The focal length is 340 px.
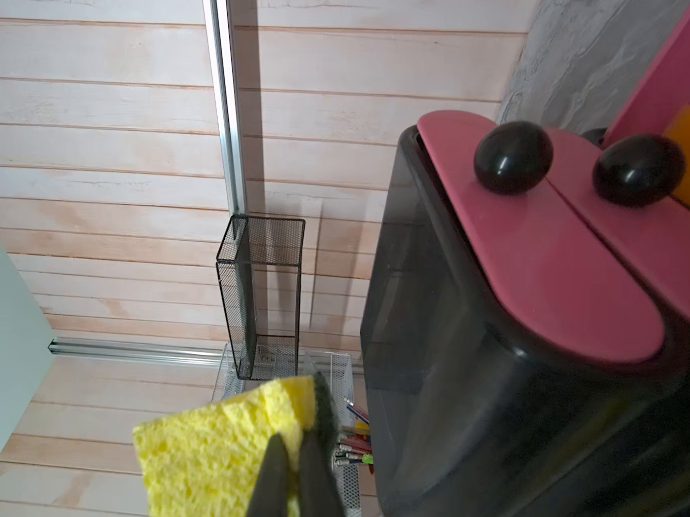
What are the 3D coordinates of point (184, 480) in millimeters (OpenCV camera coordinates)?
(-48, 61, 94)

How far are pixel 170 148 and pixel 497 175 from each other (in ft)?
1.829

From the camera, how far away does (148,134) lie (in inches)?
21.26

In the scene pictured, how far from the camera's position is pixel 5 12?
0.422 metres

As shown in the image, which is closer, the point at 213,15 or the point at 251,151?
the point at 213,15

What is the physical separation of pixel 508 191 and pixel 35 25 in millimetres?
654

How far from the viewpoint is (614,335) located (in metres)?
0.119

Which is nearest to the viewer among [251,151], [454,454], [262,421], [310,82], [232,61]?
[262,421]

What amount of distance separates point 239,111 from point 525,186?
43.2cm

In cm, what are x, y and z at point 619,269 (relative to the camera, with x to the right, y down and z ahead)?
(10.0, 0.4, 14.3)

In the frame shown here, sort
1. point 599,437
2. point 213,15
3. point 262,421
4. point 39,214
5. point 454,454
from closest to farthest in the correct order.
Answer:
1. point 262,421
2. point 599,437
3. point 454,454
4. point 213,15
5. point 39,214

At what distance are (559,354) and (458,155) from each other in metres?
0.118

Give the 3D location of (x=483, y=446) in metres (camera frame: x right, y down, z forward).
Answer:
(0.053, 0.070, 0.144)

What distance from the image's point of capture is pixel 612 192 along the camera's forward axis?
0.601 feet

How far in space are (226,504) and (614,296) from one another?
0.463ft

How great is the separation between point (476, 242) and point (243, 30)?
1.527ft

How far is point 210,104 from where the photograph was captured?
0.513m

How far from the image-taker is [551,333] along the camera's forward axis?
116mm

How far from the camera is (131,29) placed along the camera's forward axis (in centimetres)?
44.5

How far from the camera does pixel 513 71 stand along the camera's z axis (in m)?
0.497

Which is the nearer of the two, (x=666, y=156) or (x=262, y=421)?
(x=262, y=421)

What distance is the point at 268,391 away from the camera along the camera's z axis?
0.313 feet

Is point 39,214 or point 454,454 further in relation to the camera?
point 39,214
